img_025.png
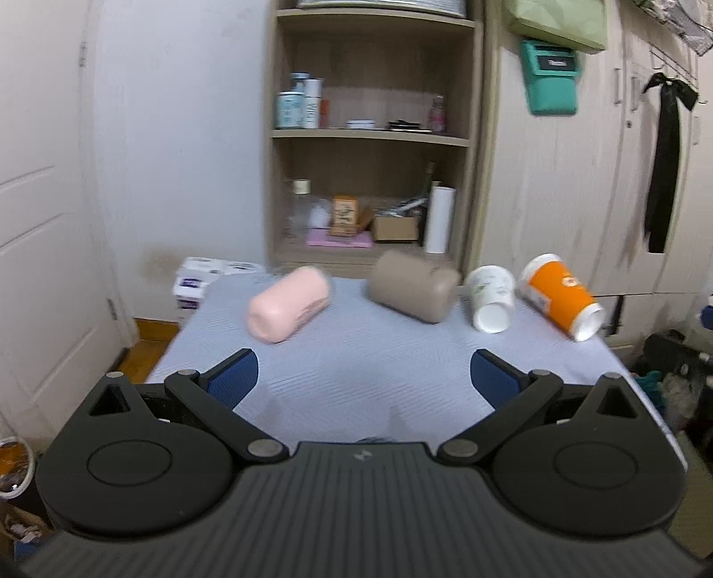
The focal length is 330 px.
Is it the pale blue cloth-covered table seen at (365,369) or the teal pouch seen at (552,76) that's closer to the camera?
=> The pale blue cloth-covered table.
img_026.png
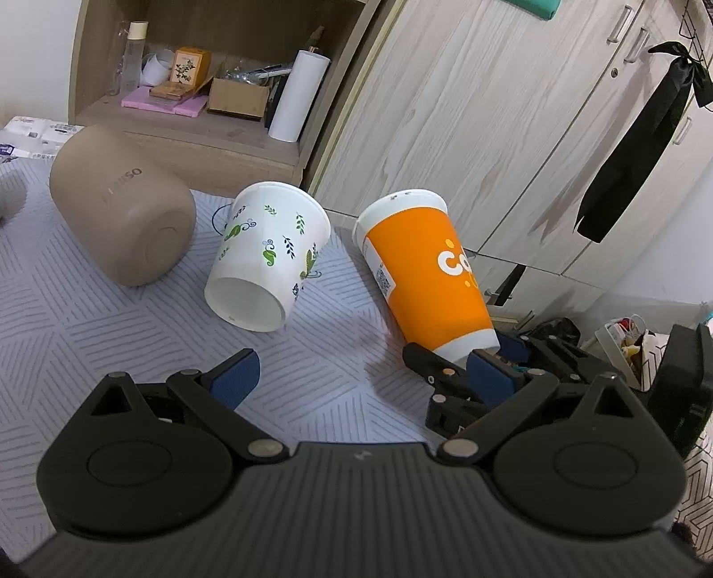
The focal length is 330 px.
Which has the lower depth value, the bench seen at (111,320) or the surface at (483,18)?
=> The bench seen at (111,320).
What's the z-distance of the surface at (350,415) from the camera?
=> Approximately 19.2 cm.
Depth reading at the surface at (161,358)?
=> Approximately 16.1 cm.
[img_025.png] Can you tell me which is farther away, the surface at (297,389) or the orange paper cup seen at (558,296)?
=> The orange paper cup seen at (558,296).
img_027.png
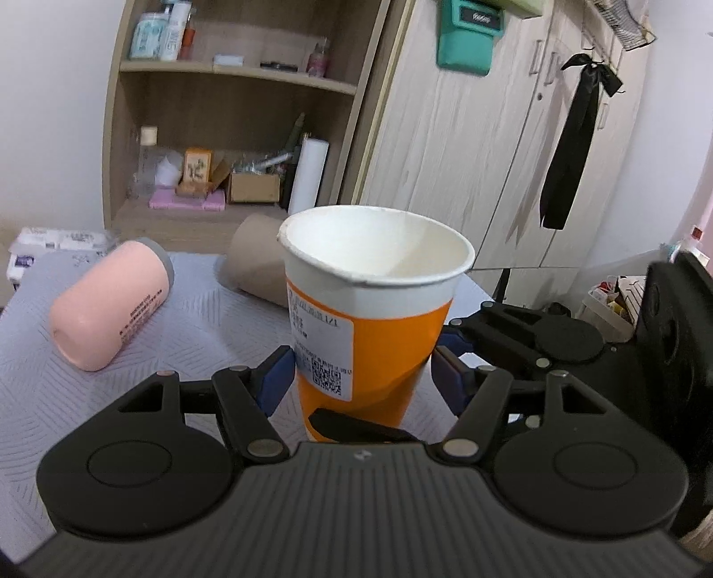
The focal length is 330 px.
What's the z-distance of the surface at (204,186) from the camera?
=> Approximately 68.6 cm.
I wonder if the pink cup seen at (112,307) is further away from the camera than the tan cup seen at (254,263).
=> No.
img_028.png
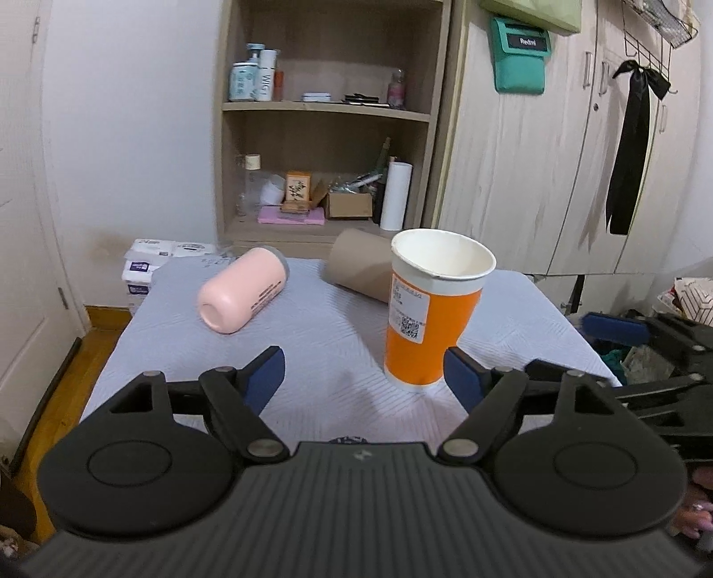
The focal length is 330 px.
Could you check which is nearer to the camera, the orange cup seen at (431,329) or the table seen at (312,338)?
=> The orange cup.
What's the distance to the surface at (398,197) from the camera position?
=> Approximately 82.2 cm.
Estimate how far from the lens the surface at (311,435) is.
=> Approximately 24.0 cm.
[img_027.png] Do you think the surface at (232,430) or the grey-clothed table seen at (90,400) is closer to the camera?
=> The surface at (232,430).
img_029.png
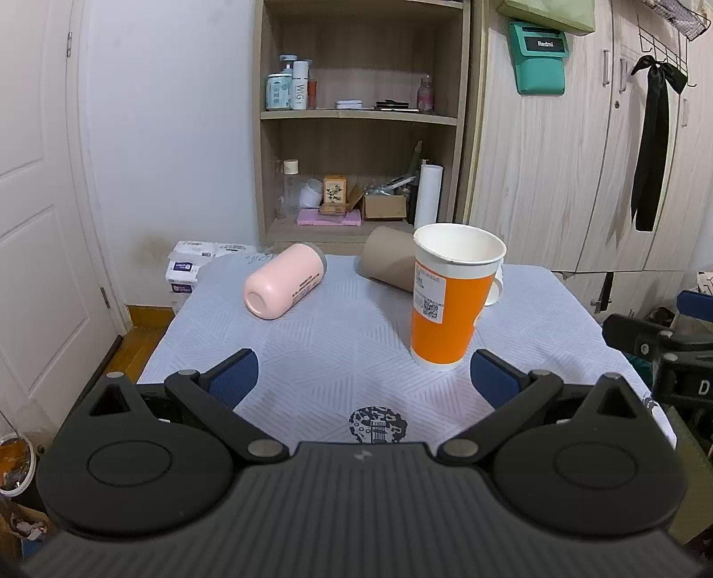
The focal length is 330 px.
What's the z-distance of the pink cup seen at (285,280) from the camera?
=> Approximately 37.8 cm.
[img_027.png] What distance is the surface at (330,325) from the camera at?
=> Approximately 11.1 cm.
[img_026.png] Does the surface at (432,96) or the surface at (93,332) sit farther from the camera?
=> The surface at (432,96).
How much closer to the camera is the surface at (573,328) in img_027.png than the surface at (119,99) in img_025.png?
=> 73.2 cm.
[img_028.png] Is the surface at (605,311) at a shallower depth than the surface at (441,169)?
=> No.
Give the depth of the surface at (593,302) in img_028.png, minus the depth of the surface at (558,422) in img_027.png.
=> 91.9 cm.
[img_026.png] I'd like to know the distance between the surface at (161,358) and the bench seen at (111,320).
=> Approximately 4.2 cm.
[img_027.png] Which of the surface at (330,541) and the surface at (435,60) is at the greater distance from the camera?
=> The surface at (435,60).
